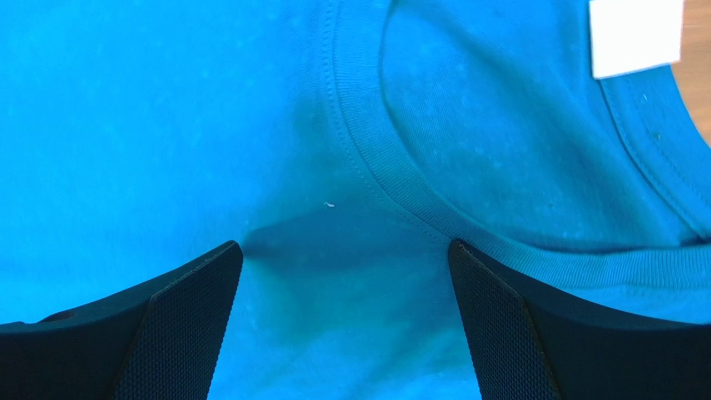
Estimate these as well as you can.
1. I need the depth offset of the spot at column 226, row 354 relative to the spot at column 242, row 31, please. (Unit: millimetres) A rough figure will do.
34mm.
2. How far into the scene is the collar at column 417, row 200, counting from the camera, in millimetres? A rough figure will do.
144mm.
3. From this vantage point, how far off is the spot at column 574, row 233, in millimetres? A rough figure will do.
141mm.
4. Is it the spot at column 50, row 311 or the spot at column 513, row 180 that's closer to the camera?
The spot at column 513, row 180.
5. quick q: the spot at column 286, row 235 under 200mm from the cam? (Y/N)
Y.
